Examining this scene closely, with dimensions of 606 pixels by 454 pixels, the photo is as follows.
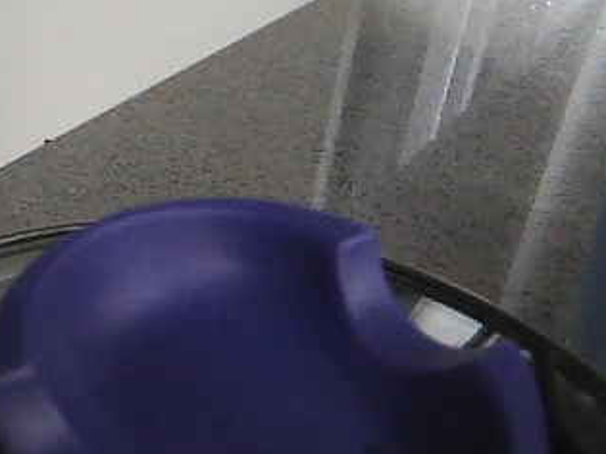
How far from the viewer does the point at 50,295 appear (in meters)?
0.114

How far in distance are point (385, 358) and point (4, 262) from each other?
0.407 ft

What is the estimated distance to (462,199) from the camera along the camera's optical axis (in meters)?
0.527

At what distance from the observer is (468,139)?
22.92 inches

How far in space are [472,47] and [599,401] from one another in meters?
0.530

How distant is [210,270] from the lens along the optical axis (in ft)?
0.417

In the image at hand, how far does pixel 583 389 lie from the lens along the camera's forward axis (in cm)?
18.6

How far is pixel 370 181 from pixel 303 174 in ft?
0.121

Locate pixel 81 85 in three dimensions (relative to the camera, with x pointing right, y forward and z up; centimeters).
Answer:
(-12.1, 50.7, 7.7)

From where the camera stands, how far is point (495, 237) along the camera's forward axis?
1.644 ft

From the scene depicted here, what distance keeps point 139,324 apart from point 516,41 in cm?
63.7

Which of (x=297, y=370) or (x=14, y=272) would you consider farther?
(x=14, y=272)

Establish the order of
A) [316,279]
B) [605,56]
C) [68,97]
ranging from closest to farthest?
[316,279] → [68,97] → [605,56]

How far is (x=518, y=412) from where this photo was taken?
9.9cm

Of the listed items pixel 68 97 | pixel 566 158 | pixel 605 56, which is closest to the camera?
pixel 68 97

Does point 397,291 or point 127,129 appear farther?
point 127,129

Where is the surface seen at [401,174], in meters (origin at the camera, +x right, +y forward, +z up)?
(0.054, 0.537, 0.030)

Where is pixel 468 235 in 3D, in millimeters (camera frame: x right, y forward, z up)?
(83, 499, -4)

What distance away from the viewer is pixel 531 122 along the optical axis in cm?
61.4

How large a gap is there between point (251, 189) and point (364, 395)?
0.383 metres

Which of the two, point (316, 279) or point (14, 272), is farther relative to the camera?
point (14, 272)

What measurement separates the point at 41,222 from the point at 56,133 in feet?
0.282

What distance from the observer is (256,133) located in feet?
1.783
